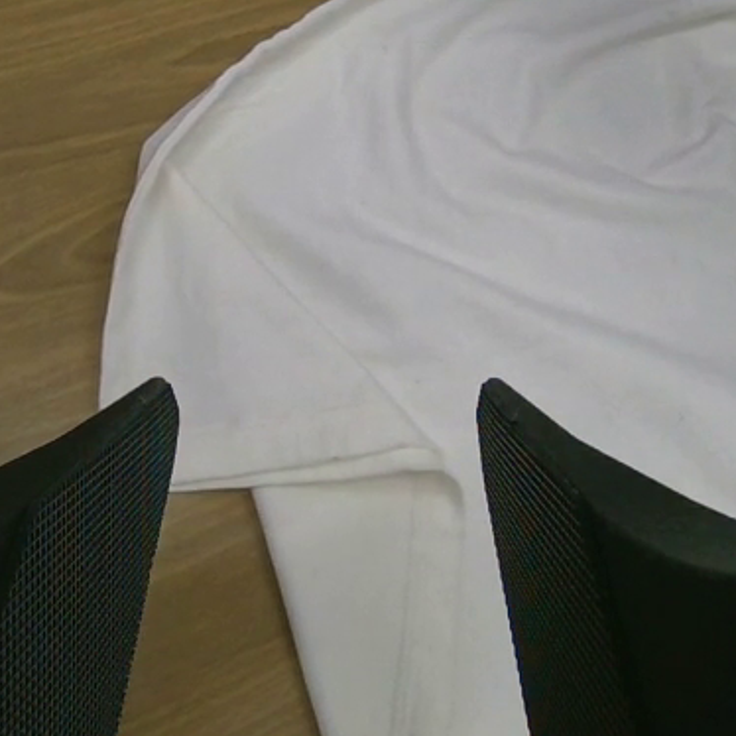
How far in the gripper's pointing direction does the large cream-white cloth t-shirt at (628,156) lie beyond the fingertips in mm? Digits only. 226
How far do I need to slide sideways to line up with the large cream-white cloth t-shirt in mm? 146 to the right
